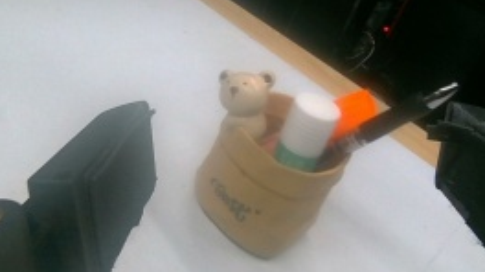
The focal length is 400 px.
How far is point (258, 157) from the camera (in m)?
0.22
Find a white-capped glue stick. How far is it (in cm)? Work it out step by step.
Position in the image: (315, 113)
Edges: (292, 168), (321, 96)
Apparent size = √((321 − 292)² + (168 − 96)²) = 78 px
Real size ≈ 4.1 cm
Depth = focal length × real size / apparent size = 400 × 4.1 / 78 = 21.0 cm
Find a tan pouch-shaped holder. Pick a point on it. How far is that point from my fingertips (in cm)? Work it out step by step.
Where the fingertips would meet: at (295, 144), depth ≈ 11.2 cm
Tan pouch-shaped holder: at (259, 197), depth ≈ 22.4 cm
Forward = object depth − fingertip depth = 22.4 − 11.2 = 11.2 cm
Right of the fingertips ≈ -1.1 cm
Down from the fingertips ≈ 3.8 cm
Distance = √(forward² + right² + down²) = √(11.2² + (-1.1)² + 3.8²) = 11.9 cm
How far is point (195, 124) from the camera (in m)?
0.34
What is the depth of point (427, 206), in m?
0.34
